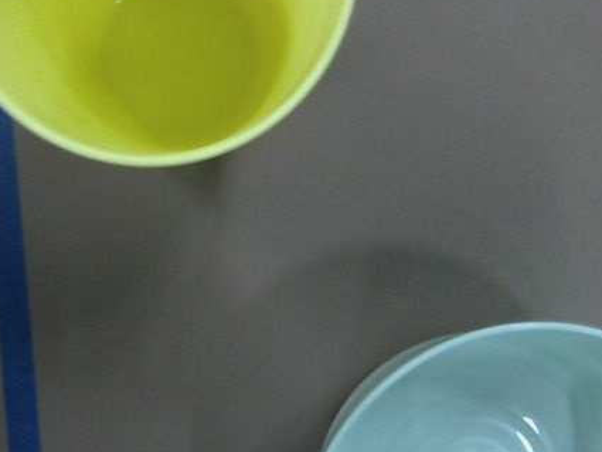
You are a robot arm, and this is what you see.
Prompt: The spot at column 442, row 121: less than 40 cm from camera?
Response: Yes.

Prompt: What distance is the spot at column 258, row 306 from the camera at in cm?
Response: 20.4

Prompt: What distance is the spot at column 242, row 371 from the camera at in cm?
Response: 20.4

Prompt: How far is the spot at column 223, row 288 from where the picture was taken in cm?
Response: 20.3

Prompt: Need depth of the spot at column 247, row 208 from the camera. In cm, please.
Response: 20.3

Prompt: How far from the camera would you say the spot at column 560, row 87 is in cm?
Response: 21.4

